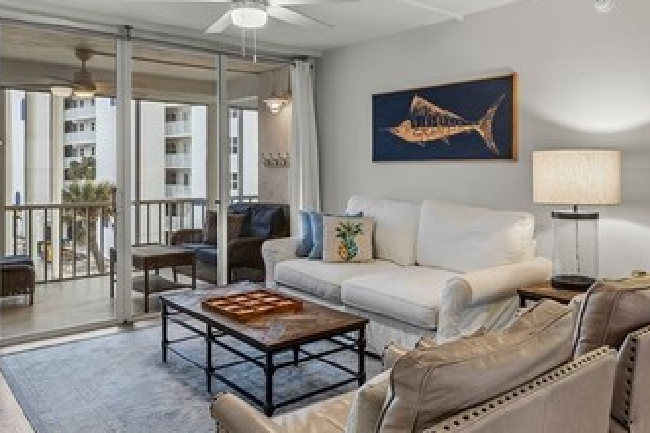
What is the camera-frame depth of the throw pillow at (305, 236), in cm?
472.7
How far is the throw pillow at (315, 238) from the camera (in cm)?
461.7
